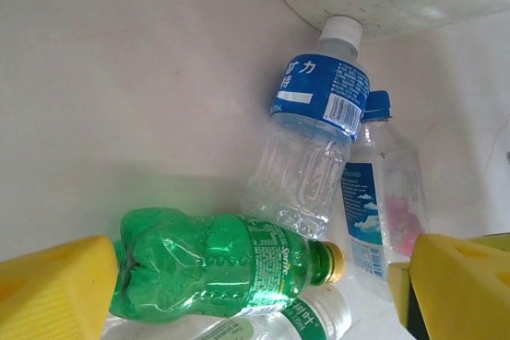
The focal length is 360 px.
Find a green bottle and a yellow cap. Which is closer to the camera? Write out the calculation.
Green bottle: at (224, 266), depth ≈ 19.6 cm
Yellow cap: at (337, 258), depth ≈ 26.4 cm
Compare the depths: 19.6 < 26.4
Closer: green bottle
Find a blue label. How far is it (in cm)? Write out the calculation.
Location: (323, 87)
Endpoints: (282, 80), (365, 104)
Size in pixels = √((365 - 282)² + (104 - 80)²) = 86 px
True size ≈ 5.9 cm
Distance = focal length · true size / size in pixels = 360 · 5.9 / 86 = 24.7 cm
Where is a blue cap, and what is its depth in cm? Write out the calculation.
Location: (378, 100)
Endpoints: (374, 91), (376, 119)
Size in pixels = √((376 - 374)² + (119 - 91)²) = 28 px
True size ≈ 2.2 cm
Distance = focal length · true size / size in pixels = 360 · 2.2 / 28 = 28.3 cm
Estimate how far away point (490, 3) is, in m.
0.211
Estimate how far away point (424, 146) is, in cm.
36.3
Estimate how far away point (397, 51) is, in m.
0.355
